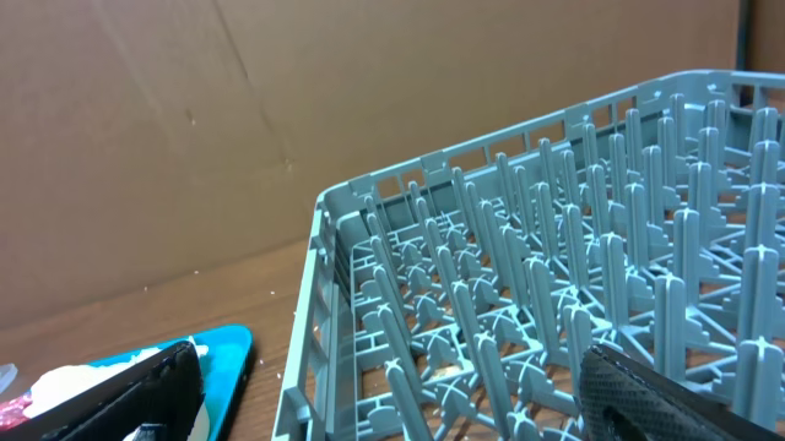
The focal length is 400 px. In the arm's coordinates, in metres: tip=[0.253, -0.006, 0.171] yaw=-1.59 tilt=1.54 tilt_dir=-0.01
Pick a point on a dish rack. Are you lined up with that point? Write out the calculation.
Dish rack: at (535, 282)
Spot straight below the gripper: below the image
Gap right in the image ≈ 0.068 m
Gap up in the image ≈ 0.152 m
Image right, in the arm's axes = (cos(yaw), sin(yaw)) = (cos(-1.59), sin(-1.59)) = (-0.019, -1.000)
Image up, in the arm's axes = (-sin(yaw), cos(yaw)) = (1.000, -0.019)
Move = gap right · image right + gap up · image up = 0.068 · (-0.019, -1.000) + 0.152 · (1.000, -0.019) = (0.151, -0.071) m
Target = tip + move = (0.253, -0.006) + (0.151, -0.071) = (0.404, -0.077) m
Distance to move = √(0.151² + (-0.071)²) = 0.167 m
Lined up (within 0.02 m)? 0.167 ≥ 0.02, so no
